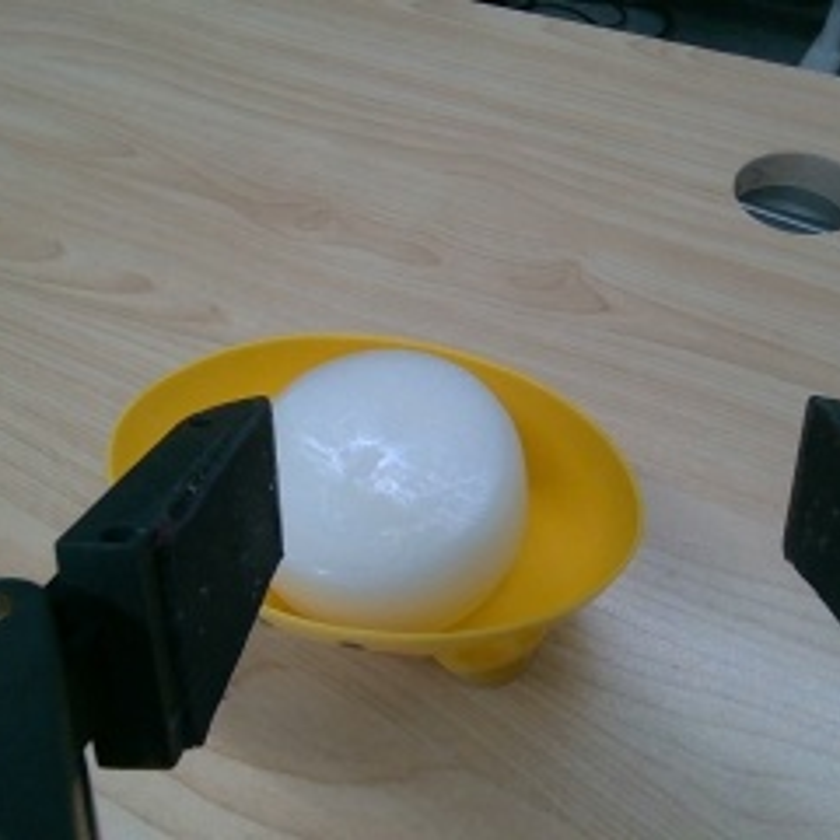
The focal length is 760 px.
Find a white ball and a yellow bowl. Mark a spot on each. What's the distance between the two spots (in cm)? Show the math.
White ball: at (404, 488), depth ~ 16.1 cm
Yellow bowl: at (582, 530), depth ~ 17.6 cm
Offset across the image ~ 4.1 cm
Depth offset = 17.6 - 16.1 = 1.5 cm
Straight-line distance = sqrt(offset across the image**2 + depth offset**2) = sqrt(4.1**2 + 1.5**2) = 4.4 cm
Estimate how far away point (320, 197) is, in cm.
32.0
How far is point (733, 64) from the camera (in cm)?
35.5
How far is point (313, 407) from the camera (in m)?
0.174
